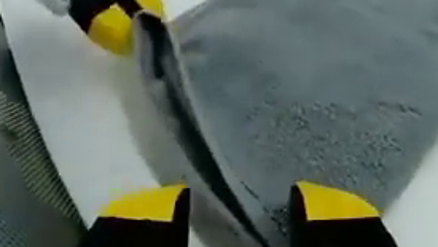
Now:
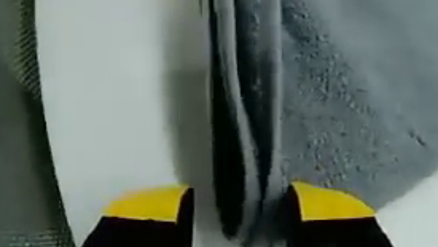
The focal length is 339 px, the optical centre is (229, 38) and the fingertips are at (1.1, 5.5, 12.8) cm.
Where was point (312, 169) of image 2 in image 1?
[322, 181]
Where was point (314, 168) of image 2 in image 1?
[322, 178]
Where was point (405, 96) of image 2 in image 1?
[382, 80]
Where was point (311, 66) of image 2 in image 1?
[282, 101]
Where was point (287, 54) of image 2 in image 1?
[256, 104]
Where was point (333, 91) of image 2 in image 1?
[311, 113]
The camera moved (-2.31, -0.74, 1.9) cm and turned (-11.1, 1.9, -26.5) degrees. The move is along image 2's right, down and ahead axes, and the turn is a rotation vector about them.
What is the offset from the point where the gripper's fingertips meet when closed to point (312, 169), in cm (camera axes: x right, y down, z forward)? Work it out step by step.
Match in image 1: (322, 181)
Lens distortion: too large to triangulate
Depth ≈ 14.3 cm
Right of the camera ≈ 3.8 cm
Down from the camera ≈ 6.0 cm
Offset = (right, down, depth) − fingertips = (3.8, 6.0, 14.3) − (1.1, 5.5, 12.8) = (2.7, 0.5, 1.5) cm
Between the fingers? no
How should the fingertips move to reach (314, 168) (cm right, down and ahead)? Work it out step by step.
Match in image 1: (322, 178)
Lens distortion: too large to triangulate
Depth ≈ 14.4 cm
Right of the camera ≈ 3.9 cm
Down from the camera ≈ 6.0 cm
Offset = (right, down, depth) − fingertips = (3.9, 6.0, 14.4) − (1.1, 5.5, 12.8) = (2.8, 0.5, 1.6) cm
Between the fingers? no
